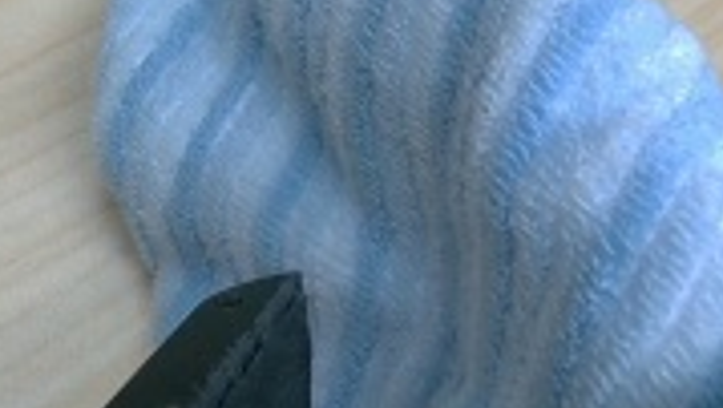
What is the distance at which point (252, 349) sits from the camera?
8.8 centimetres

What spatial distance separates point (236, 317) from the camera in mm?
91

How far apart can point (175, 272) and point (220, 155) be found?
2.7 cm

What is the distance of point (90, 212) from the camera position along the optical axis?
0.19 metres

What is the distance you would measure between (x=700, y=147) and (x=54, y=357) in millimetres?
130

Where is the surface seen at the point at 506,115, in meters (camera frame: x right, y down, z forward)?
(0.016, -0.010, 0.096)

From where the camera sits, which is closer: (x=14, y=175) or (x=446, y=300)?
(x=446, y=300)

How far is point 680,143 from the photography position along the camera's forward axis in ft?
0.29

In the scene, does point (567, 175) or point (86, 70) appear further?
point (86, 70)

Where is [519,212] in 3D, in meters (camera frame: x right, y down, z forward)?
(0.017, 0.001, 0.095)

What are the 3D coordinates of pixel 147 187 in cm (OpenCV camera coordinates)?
(-3.9, -0.3, 17.1)

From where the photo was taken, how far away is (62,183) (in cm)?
18.8

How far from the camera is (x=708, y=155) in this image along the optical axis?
0.09m

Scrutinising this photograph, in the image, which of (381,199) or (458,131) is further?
(381,199)

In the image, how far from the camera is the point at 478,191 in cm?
9.9

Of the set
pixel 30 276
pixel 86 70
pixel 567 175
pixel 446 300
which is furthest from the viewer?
pixel 86 70

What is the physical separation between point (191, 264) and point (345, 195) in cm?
4.4

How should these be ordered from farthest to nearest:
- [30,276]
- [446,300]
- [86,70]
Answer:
[86,70], [30,276], [446,300]

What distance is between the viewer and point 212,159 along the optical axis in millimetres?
161

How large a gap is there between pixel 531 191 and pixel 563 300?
0.01 metres

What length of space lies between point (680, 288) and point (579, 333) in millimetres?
11

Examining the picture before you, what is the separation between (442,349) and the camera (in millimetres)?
120
